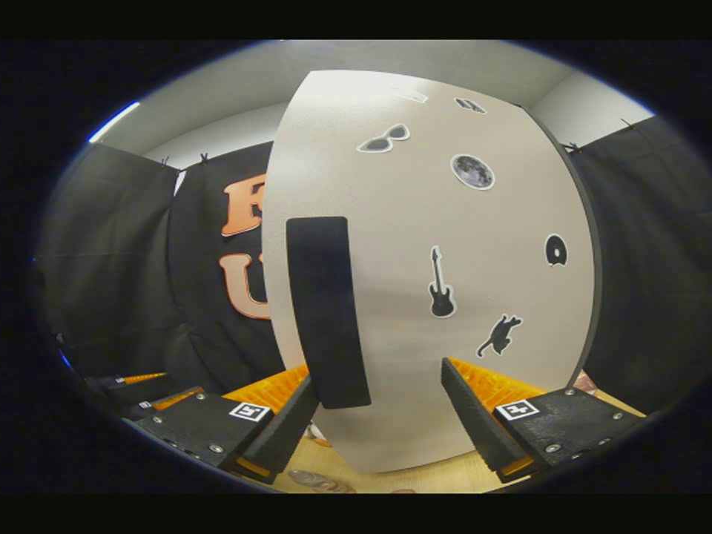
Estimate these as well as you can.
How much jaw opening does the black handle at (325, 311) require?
33 mm

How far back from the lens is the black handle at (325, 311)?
116 mm

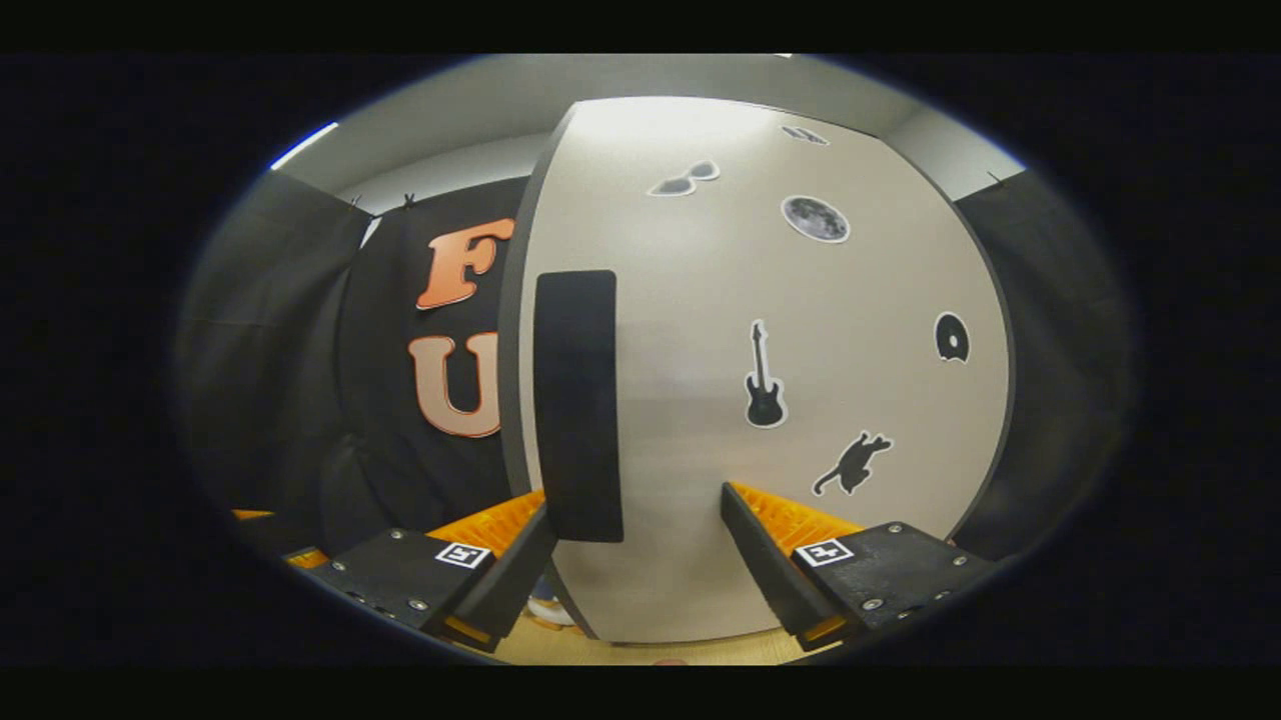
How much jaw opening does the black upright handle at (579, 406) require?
33 mm

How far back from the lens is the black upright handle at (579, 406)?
116 mm

